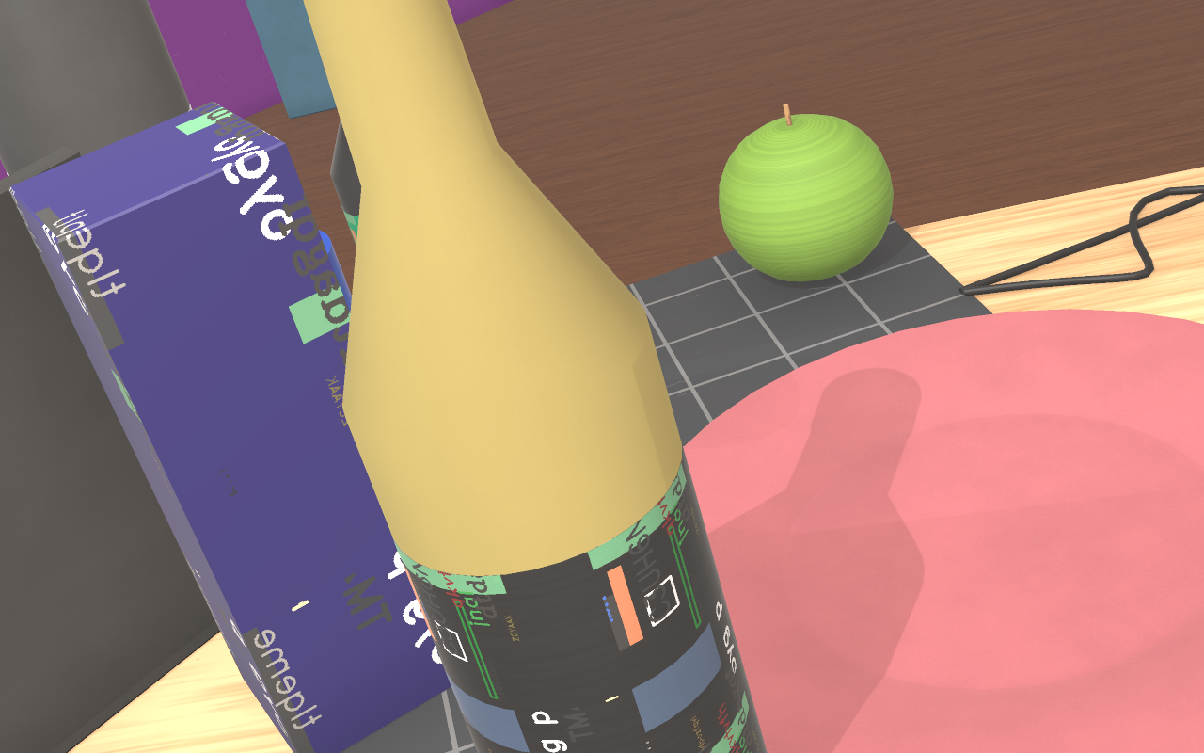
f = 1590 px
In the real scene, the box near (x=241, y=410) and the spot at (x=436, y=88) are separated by 0.20m, point to point.
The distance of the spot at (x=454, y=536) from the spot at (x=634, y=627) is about 0.05m.
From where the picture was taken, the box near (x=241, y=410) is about 0.50m away.
